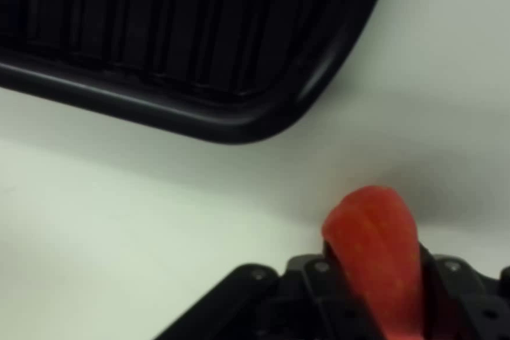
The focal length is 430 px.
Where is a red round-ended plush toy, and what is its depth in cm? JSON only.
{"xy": [372, 223], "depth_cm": 14.5}
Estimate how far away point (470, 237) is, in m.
0.179
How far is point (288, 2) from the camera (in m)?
0.158
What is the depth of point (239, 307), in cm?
10.6
